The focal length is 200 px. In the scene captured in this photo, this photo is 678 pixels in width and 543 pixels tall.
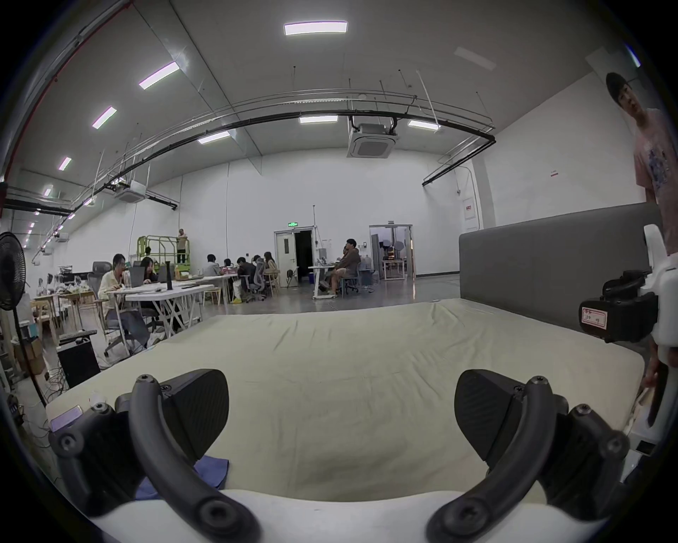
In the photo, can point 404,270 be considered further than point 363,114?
Yes

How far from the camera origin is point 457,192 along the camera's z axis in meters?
7.299

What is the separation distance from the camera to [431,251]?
7.340 m

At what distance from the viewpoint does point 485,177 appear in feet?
19.754

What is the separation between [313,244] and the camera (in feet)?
23.003

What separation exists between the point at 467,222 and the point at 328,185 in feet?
18.851

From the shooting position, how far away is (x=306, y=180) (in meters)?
6.907

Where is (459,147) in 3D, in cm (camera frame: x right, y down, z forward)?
(481.1, -500.7, 614.7)

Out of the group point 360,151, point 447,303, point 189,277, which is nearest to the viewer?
point 447,303

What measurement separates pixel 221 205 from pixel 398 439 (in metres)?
8.436

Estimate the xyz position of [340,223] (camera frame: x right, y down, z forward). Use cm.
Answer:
(5.2, -174.2, 707.6)

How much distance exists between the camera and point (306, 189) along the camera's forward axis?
6.924 meters

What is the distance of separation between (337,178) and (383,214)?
2.189 m

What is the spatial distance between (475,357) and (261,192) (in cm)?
783.0

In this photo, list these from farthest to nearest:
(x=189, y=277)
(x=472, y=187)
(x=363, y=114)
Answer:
(x=472, y=187) > (x=363, y=114) > (x=189, y=277)

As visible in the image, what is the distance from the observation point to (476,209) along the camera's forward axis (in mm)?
6316

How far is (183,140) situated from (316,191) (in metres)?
4.843

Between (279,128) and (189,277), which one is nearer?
(189,277)

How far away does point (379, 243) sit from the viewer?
729.1 centimetres

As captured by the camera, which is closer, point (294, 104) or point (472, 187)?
point (294, 104)

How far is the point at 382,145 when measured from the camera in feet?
12.231

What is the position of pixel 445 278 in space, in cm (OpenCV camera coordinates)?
(381.7, 22.4, 664.5)

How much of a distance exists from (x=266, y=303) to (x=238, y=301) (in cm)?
75.7
